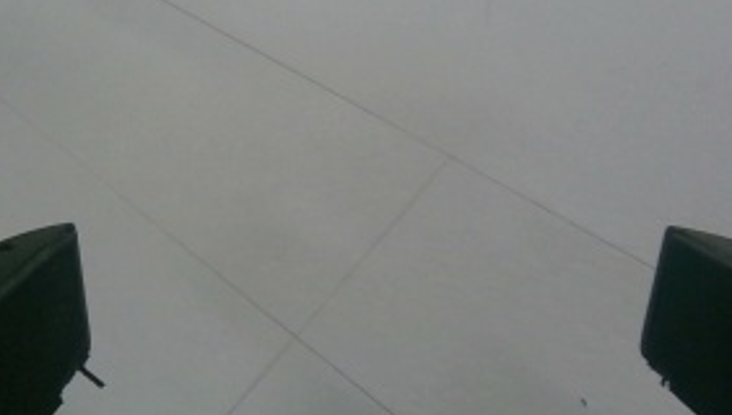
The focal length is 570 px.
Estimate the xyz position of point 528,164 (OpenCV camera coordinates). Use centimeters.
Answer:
(6.2, -1.7, 22.5)

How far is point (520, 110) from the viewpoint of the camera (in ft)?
0.785

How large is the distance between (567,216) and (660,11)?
11.9 cm

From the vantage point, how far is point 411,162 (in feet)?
0.748

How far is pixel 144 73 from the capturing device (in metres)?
0.259

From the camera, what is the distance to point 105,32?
0.275 m

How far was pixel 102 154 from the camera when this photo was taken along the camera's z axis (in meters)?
0.236

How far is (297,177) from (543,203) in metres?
0.094

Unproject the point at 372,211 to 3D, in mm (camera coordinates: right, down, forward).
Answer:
(2, 2, 217)

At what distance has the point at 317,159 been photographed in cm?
23.0

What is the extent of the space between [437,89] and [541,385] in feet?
0.416

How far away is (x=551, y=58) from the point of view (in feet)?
0.831

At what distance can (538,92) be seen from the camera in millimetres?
244

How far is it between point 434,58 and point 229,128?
0.315 feet

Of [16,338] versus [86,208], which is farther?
[86,208]

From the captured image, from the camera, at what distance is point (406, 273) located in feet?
0.668

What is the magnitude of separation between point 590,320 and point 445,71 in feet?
0.393

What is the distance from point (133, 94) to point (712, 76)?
0.248 meters

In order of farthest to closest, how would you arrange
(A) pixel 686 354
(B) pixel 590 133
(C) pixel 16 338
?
1. (B) pixel 590 133
2. (A) pixel 686 354
3. (C) pixel 16 338

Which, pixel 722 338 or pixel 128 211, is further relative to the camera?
pixel 128 211

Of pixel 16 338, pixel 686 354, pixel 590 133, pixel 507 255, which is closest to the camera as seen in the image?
pixel 16 338

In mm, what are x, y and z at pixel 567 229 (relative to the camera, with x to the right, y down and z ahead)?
(72, 8, 210)

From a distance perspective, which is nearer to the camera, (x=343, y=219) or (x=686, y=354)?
(x=686, y=354)
